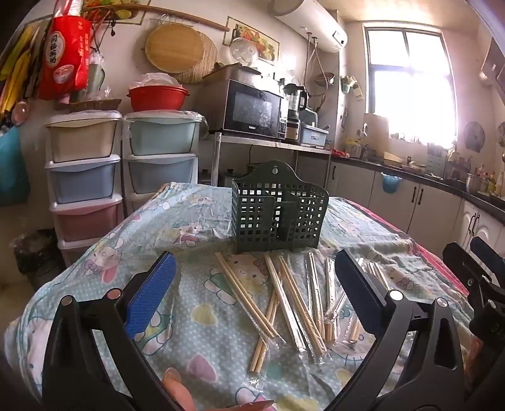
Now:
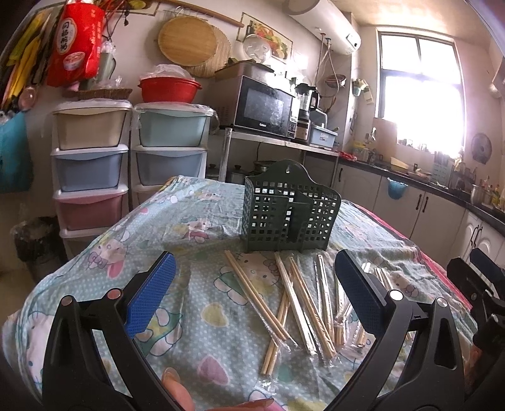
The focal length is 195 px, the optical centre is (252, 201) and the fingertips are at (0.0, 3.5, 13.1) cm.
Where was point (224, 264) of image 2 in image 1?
[215, 266]
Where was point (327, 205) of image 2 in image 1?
[315, 202]
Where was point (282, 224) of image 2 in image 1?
[270, 224]
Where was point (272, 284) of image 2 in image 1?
[261, 283]
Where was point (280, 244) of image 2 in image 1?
[271, 244]
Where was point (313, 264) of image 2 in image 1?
[303, 262]
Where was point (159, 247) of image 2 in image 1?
[151, 252]
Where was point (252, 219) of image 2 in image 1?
[241, 221]
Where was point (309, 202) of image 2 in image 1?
[296, 200]
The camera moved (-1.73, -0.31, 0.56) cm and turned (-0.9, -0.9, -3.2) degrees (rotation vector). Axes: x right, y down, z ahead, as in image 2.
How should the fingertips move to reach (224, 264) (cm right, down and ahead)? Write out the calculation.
In image 1: (215, 266)
Lens distortion: small
Corrected for the turn = (215, 266) rotated by (0.9, 0.9, 3.2) degrees = (215, 260)
Parallax in x = 215 − 224 = -9 px, too small to triangulate
Estimated depth ≈ 29.1 cm
Right of the camera ≈ -4.2 cm
Down from the camera ≈ 9.8 cm
From the fingertips = (right, down, depth) − fingertips = (-4.2, 9.8, 29.1) − (0.0, 3.5, 13.1) = (-4.2, 6.3, 16.0) cm
Would the fingertips close on that exact spot? no
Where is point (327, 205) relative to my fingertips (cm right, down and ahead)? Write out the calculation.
In image 1: (315, 202)
Lens distortion: too large to triangulate
Estimated depth ≈ 34.5 cm
Right of the camera ≈ 14.0 cm
Down from the camera ≈ 0.6 cm
From the fingertips = (right, down, depth) − fingertips = (14.0, 0.6, 34.5) − (0.0, 3.5, 13.1) = (14.0, -2.9, 21.4) cm
Would the fingertips close on that exact spot? no
